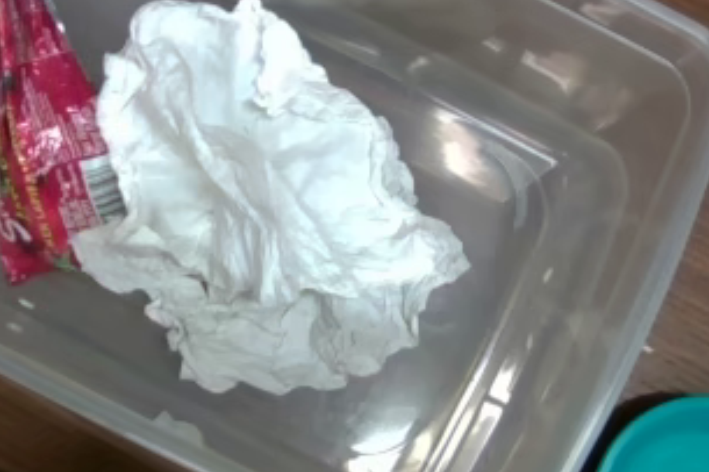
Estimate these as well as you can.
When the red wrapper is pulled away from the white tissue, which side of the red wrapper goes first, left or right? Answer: left
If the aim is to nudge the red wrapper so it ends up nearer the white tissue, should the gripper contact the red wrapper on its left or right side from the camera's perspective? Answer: left
